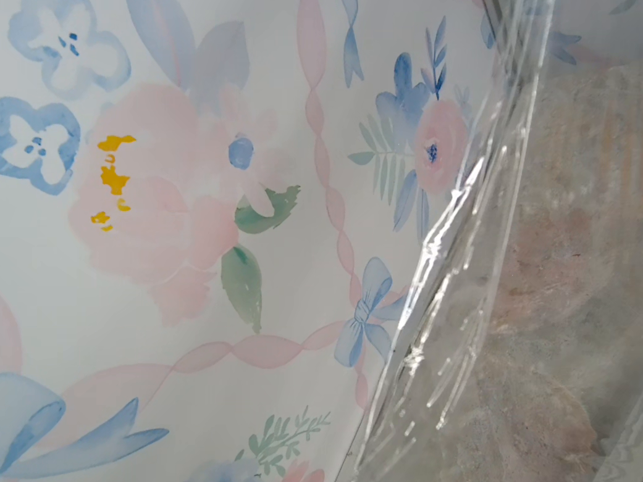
Query: which of the surface at 2,440 and the surface at 605,306 does the camera see from farther away
1) the surface at 2,440 2) the surface at 605,306
Result: 2
Query: What's the 3D distance the surface at 131,170 to the surface at 327,120?
1) 228mm 2) 430mm
Result: 1
Query: depth of the surface at 131,170
1) 349mm 2) 505mm
Result: 1
Query: how far between the surface at 119,409 and the surface at 188,179
1) 594mm 2) 197mm 3) 113mm 4) 342mm
Result: 2
